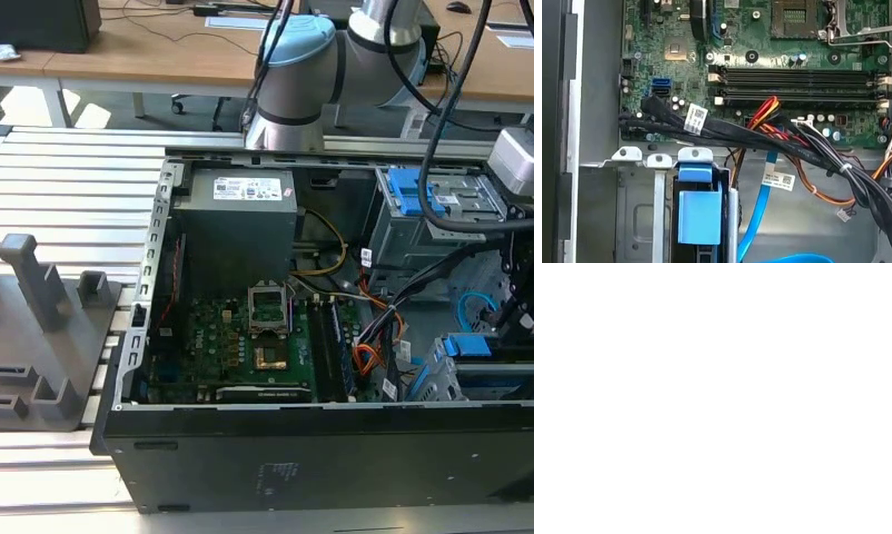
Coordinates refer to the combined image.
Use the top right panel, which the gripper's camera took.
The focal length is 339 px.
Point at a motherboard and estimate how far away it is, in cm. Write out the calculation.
Position in the image: (801, 38)
Endpoints: (622, 45), (888, 45)
Size in the image = 888 - 622 = 266 px
True size ≈ 24.1 cm
Depth = focal length × true size / size in the image = 339 × 24.1 / 266 = 30.7 cm
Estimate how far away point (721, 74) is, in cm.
29.9
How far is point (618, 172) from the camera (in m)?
0.324
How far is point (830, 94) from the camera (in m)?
0.295
